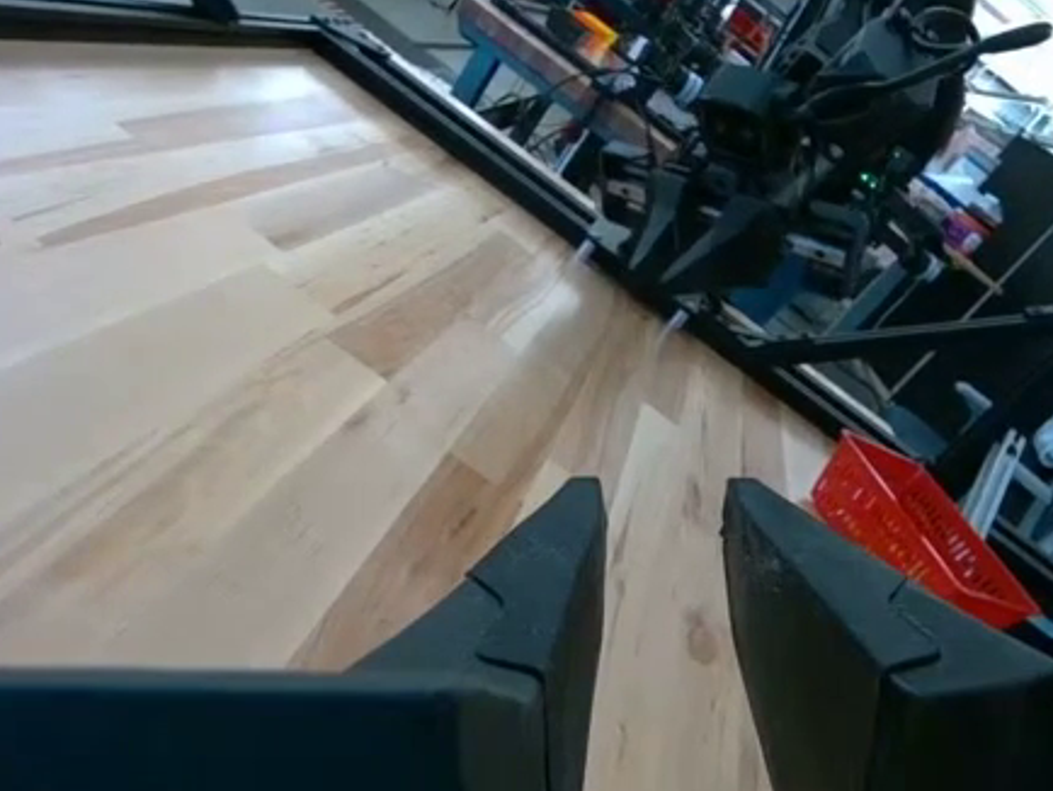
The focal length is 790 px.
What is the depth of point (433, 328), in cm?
45.6
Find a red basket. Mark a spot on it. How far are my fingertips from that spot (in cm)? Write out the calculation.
Where the fingertips would meet: pixel (672, 520), depth ~ 11.0 cm
Red basket: pixel (881, 501), depth ~ 55.5 cm
Forward = object depth - fingertip depth = 55.5 - 11.0 = 44.5 cm
Right of the fingertips ~ 18.9 cm
Down from the fingertips ~ 6.4 cm
Total distance = sqrt(forward**2 + right**2 + down**2) = sqrt(44.5**2 + 18.9**2 + 6.4**2) = 48.8 cm
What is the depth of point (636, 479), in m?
0.467
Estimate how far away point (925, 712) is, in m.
0.055
